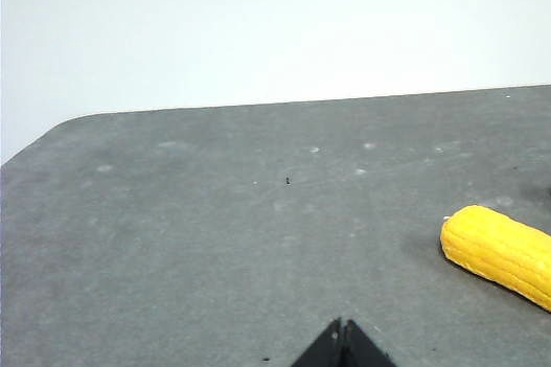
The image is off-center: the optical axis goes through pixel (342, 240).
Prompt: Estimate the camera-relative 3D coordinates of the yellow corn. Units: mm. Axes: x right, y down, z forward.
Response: (104, 6, 314)

